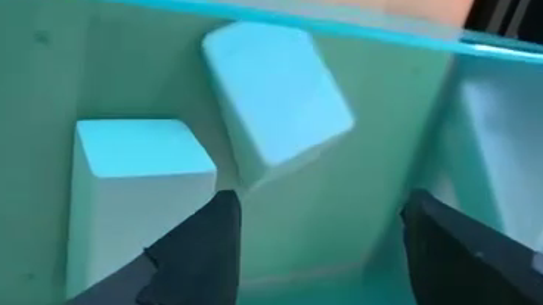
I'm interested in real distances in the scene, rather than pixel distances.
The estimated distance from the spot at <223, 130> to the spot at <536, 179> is 11.7 cm.
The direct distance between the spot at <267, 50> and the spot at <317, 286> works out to 11.7 cm.
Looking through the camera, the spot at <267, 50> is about 13.6 cm away.
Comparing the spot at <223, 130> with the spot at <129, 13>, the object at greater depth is the spot at <223, 130>.
